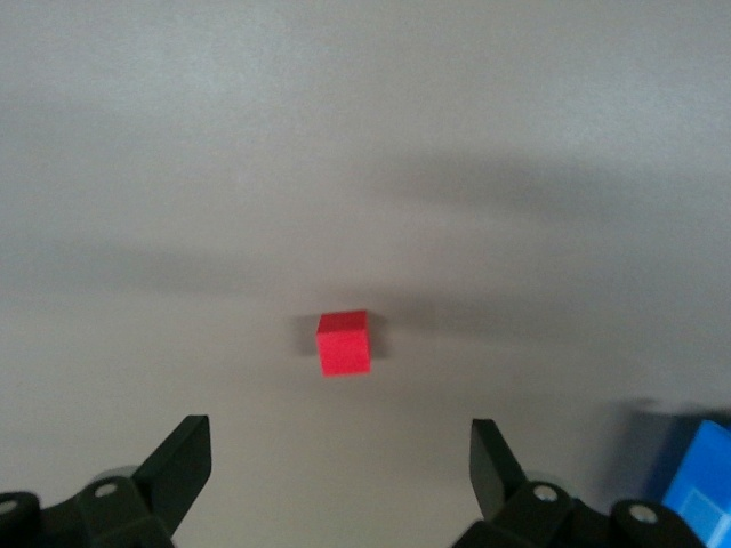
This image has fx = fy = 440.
how far away is the spot at pixel (257, 125) from the camera in this shot
Use a full sentence. Answer: The spot at pixel (257, 125) lies at roughly 27.0 cm from the camera.
how far away is the spot at pixel (89, 324) from the camera in this shot
Use a full sentence. Answer: The spot at pixel (89, 324) lies at roughly 32.0 cm from the camera.
how far away is the spot at pixel (690, 297) from the camera in this shot
Use a full sentence. Answer: The spot at pixel (690, 297) lies at roughly 30.0 cm from the camera.
how far away is the spot at pixel (306, 252) from the camera in this shot
Use a full sentence. Answer: The spot at pixel (306, 252) lies at roughly 29.7 cm from the camera.
how far away is the spot at pixel (513, 283) from the camera in this shot
Use a full sentence. Answer: The spot at pixel (513, 283) lies at roughly 30.1 cm from the camera.
how far away is the spot at pixel (112, 421) from the camera in this shot
Use a full sentence. Answer: The spot at pixel (112, 421) lies at roughly 34.8 cm from the camera.
Please tell me the depth of the spot at pixel (230, 446) as seen from the camera. Use a full sentence. Answer: Seen from the camera, the spot at pixel (230, 446) lies at a depth of 35.3 cm.
What's the as-the-crow-flies distance from the spot at pixel (690, 297) to the spot at pixel (230, 446)? Use a full sentence. Answer: The real-world distance between the spot at pixel (690, 297) and the spot at pixel (230, 446) is approximately 35.7 cm.
